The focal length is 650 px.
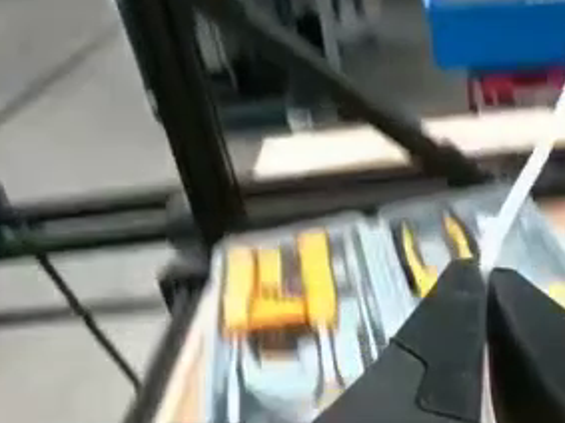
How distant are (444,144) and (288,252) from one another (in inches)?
5.96

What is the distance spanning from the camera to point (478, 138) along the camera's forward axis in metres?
0.626

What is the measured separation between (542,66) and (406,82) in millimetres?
782

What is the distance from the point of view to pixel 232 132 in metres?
2.545

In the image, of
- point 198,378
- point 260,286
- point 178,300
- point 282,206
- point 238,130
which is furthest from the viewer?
point 238,130

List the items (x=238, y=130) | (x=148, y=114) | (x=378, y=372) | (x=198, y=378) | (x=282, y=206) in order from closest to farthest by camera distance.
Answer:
(x=378, y=372) < (x=198, y=378) < (x=282, y=206) < (x=238, y=130) < (x=148, y=114)

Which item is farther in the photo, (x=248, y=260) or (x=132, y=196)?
(x=132, y=196)

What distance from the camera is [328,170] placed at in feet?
1.978

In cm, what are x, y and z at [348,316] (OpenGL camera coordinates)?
(4.5, -6.9, -43.2)

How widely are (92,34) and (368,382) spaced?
4.388 metres

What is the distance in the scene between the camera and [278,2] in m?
2.265

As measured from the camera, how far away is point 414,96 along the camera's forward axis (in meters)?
2.391

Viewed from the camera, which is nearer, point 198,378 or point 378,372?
point 378,372

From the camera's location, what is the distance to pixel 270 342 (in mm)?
426

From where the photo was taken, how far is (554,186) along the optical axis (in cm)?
50.8

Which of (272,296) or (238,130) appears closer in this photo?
(272,296)

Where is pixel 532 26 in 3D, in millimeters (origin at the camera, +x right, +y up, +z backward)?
(702, 526, -1717)

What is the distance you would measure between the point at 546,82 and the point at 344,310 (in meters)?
1.665

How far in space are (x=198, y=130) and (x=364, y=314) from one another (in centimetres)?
20.3

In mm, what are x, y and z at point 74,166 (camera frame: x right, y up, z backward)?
(-750, 172, -2617)

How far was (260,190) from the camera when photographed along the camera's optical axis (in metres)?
0.598

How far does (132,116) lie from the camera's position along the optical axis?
2938mm

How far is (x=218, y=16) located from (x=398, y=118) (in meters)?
0.153
